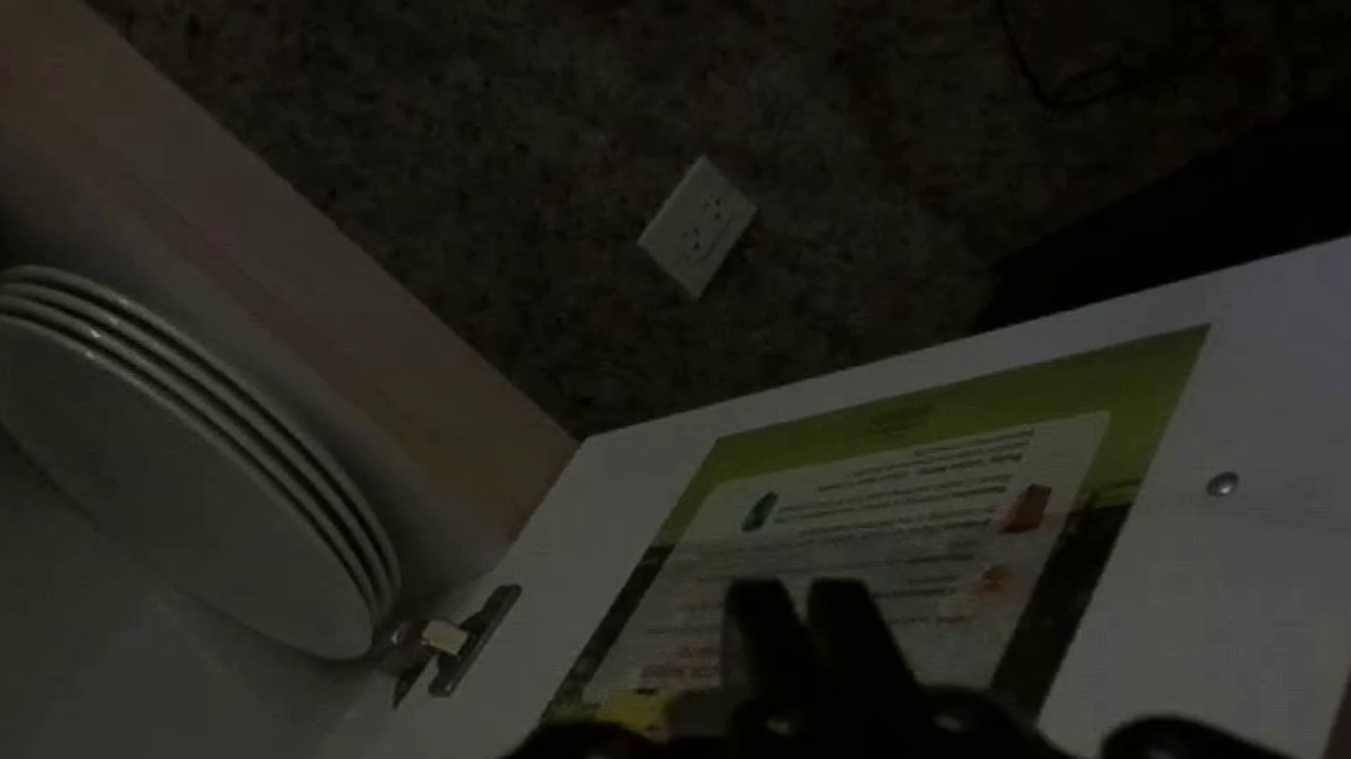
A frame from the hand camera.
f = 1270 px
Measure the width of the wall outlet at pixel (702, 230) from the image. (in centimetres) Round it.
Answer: Probably around 7 centimetres.
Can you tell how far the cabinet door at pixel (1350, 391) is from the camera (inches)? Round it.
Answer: Maybe 12 inches.
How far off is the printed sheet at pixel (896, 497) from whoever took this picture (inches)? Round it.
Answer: I'd say 16 inches.
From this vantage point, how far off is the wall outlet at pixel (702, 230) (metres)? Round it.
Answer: 1.06 metres from the camera.
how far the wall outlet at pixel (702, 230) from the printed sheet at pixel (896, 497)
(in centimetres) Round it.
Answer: Best guess: 69 centimetres.
